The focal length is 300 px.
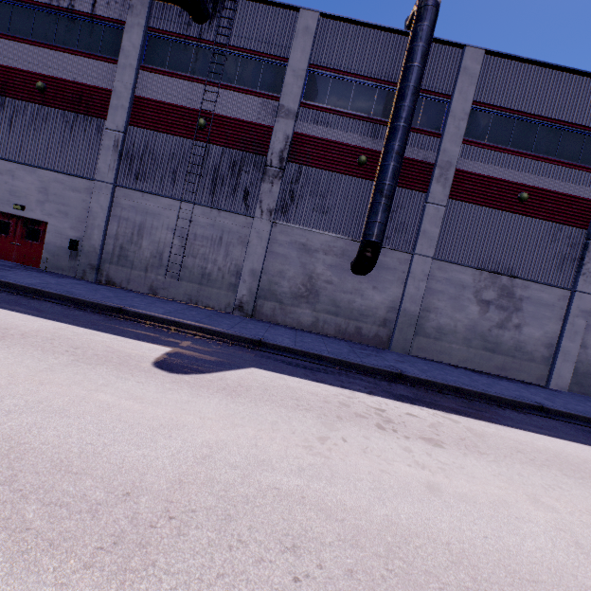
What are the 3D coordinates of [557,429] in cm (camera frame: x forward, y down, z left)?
(906, 399, -778)

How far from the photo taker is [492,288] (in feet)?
49.3

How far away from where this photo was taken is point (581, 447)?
7.92 meters

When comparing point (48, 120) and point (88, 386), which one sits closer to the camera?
point (88, 386)

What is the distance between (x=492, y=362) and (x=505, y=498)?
1243 cm

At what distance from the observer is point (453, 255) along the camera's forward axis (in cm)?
1499

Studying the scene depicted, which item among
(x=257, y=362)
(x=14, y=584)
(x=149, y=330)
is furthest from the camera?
(x=149, y=330)

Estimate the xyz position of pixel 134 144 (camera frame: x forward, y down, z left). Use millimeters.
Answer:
(14916, -7443, 7974)

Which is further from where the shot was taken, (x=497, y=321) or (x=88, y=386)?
(x=497, y=321)

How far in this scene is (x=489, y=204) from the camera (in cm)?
1487

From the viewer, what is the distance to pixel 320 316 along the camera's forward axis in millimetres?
15177

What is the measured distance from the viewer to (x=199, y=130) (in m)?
14.9

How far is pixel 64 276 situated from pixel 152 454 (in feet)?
48.4

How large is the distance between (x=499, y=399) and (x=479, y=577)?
9.09 metres

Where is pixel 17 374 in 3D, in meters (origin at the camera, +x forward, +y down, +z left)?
(4.95, 1.30, 4.58)

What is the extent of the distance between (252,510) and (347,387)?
542 centimetres

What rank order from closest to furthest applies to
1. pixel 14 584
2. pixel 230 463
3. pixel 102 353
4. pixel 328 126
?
pixel 14 584
pixel 230 463
pixel 102 353
pixel 328 126

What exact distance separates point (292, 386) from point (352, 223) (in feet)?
32.6

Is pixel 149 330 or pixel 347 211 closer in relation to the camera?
pixel 149 330

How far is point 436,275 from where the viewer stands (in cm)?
1504

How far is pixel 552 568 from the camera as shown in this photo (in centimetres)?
345

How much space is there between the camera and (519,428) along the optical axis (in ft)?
27.2

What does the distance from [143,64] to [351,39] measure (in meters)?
10.2
